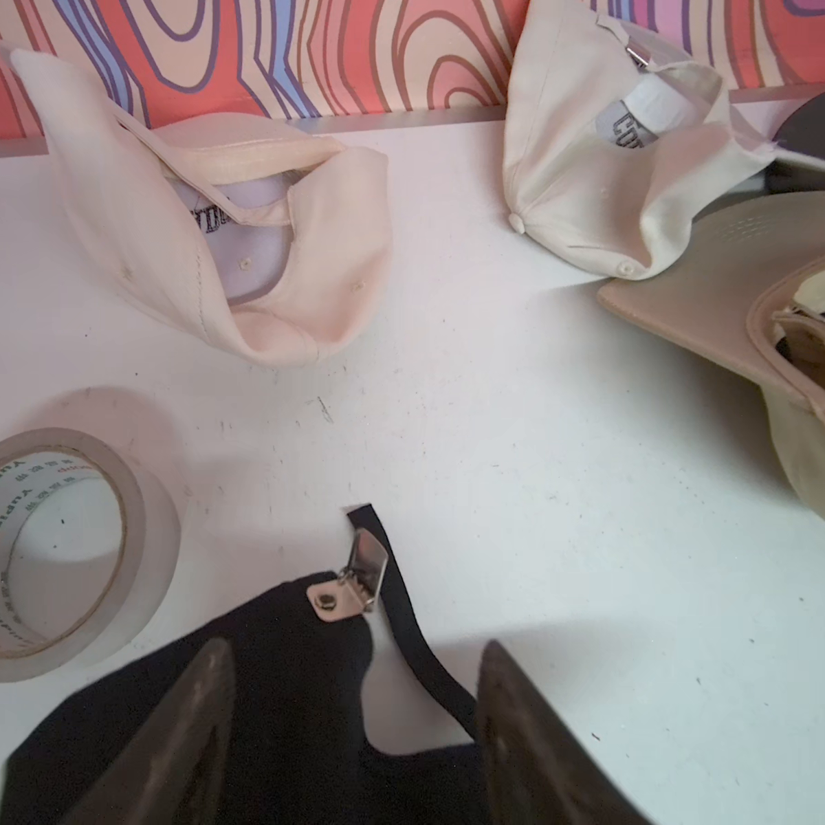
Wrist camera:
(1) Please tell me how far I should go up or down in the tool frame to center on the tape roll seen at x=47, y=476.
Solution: 4.5 cm down.
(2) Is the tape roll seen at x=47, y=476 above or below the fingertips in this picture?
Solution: Above.
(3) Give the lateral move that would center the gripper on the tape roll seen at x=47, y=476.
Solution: 15.1 cm left.
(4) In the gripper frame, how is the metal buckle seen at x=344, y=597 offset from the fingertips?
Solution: 0.3 cm left, 9.6 cm down, 10.3 cm forward.
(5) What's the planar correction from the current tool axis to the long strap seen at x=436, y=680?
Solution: 4.1 cm right, 12.0 cm down.
